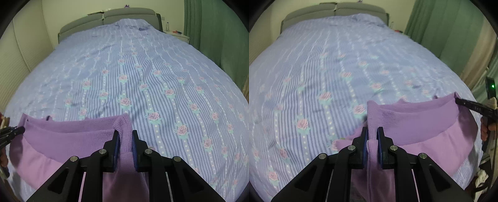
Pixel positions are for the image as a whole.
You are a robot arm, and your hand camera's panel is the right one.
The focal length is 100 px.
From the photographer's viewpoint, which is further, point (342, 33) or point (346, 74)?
point (342, 33)

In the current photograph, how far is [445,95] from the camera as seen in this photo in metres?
0.253

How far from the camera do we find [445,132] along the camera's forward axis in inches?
6.10

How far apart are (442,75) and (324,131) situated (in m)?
0.507

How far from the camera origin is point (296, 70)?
0.579ft

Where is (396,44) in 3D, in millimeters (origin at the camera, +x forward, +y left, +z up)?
(406, -122, 310)

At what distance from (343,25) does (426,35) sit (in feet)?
4.537

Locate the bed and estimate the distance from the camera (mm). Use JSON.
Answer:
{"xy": [326, 70], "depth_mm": 192}

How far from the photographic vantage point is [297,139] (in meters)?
0.102

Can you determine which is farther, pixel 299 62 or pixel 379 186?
pixel 299 62

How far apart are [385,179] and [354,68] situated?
222mm

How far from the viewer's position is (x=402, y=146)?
0.127 metres

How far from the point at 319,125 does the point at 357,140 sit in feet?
0.247

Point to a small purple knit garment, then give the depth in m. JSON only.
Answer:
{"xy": [420, 124], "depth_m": 0.154}

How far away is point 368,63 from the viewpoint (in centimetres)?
23.7

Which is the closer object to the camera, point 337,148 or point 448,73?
point 337,148

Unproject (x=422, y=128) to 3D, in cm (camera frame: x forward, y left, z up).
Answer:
(14.9, -8.9, -4.1)

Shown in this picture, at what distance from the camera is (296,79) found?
6.28 inches

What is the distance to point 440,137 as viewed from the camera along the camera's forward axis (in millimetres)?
145
